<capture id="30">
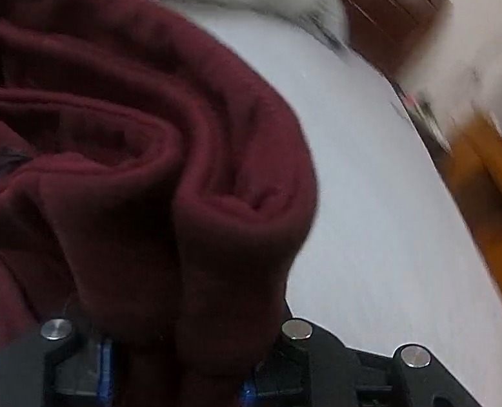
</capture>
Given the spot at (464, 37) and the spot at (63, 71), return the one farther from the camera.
spot at (464, 37)
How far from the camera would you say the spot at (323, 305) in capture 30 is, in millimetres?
428
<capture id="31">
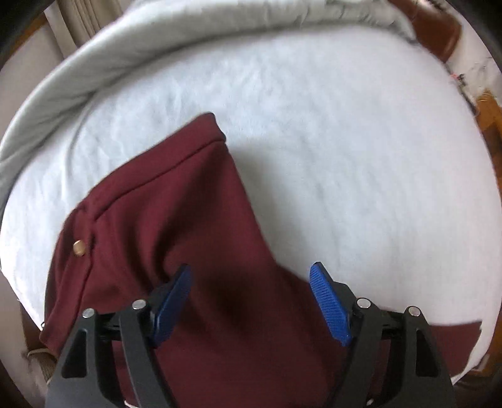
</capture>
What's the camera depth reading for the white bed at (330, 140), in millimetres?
213
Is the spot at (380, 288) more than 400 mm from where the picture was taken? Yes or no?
No.
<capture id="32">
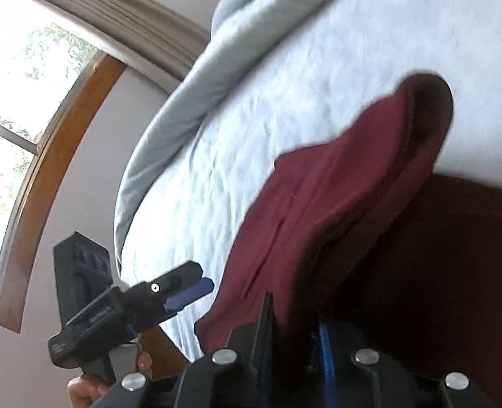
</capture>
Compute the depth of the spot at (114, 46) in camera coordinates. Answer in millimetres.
1161
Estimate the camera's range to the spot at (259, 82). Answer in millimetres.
668
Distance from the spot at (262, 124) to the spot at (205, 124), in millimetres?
267
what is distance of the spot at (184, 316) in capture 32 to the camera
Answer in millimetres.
454
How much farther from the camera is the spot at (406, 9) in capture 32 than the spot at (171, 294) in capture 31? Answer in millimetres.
308
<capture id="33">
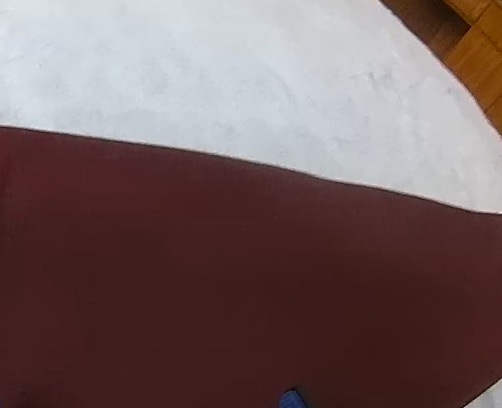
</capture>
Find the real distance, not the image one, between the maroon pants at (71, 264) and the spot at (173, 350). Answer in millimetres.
46
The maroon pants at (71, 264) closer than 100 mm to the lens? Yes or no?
No.
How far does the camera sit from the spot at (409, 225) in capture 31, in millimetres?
185
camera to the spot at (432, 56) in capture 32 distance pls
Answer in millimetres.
302
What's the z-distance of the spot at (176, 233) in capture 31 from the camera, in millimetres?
144
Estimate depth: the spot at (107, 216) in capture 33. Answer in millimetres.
148
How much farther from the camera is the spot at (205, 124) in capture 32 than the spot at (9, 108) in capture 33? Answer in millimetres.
599
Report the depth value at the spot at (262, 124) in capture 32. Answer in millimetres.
553
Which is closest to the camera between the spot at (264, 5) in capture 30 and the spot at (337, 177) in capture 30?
spot at (337, 177) in capture 30
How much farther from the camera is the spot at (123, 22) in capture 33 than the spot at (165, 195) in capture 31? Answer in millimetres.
126
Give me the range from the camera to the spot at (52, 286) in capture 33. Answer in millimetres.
122
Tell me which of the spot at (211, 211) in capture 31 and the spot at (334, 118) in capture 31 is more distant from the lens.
spot at (334, 118) in capture 31
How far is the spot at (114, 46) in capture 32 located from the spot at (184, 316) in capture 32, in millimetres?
1304
